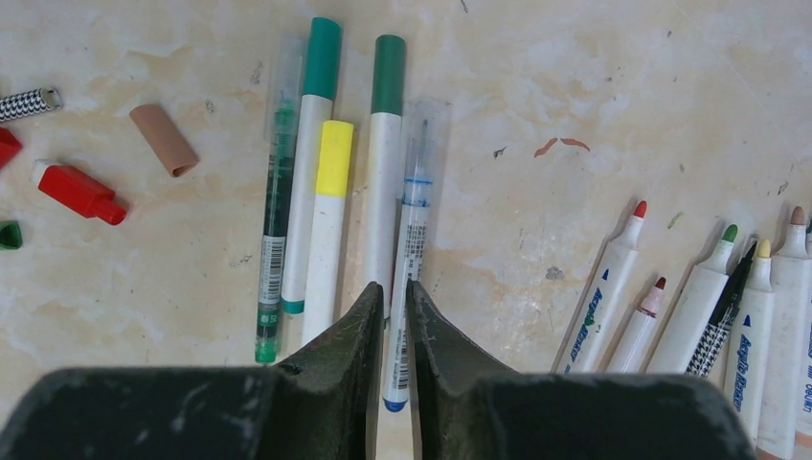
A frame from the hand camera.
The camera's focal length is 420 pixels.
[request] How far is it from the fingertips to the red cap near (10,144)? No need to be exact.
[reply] about 185 mm
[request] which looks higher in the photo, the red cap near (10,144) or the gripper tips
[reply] the red cap near (10,144)
